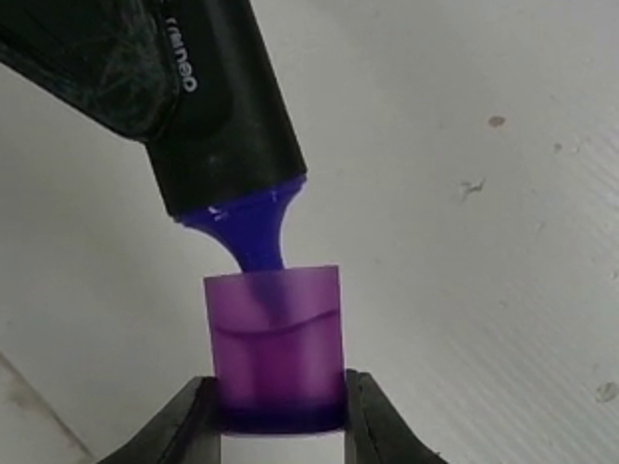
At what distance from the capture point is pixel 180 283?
0.318 meters

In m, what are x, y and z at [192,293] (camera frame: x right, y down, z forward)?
(-0.047, 0.025, 0.316)

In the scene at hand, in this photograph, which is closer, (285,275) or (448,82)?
(285,275)

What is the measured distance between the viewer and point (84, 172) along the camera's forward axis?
333 mm

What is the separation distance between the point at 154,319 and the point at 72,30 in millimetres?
198

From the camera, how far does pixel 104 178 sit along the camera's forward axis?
330mm

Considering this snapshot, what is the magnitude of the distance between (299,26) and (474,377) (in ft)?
0.508

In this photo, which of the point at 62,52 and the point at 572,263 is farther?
the point at 572,263

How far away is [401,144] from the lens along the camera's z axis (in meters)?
0.309

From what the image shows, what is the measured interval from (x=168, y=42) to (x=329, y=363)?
62mm

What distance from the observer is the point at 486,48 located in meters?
0.307

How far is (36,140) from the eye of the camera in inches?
13.34

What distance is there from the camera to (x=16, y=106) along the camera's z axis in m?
0.343

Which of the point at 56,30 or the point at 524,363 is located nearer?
the point at 56,30

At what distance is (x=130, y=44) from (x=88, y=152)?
21.0cm

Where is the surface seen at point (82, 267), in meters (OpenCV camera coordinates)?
(-0.094, 0.015, 0.327)

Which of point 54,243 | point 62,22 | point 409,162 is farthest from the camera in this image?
point 54,243

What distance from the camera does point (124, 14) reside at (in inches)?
5.19

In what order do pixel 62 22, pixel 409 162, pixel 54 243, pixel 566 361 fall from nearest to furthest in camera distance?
pixel 62 22 < pixel 566 361 < pixel 409 162 < pixel 54 243

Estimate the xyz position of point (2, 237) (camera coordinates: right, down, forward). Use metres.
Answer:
(-0.131, 0.003, 0.336)

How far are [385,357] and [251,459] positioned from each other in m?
0.066

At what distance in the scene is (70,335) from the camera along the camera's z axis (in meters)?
0.324

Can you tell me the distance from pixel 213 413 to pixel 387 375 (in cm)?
17.5
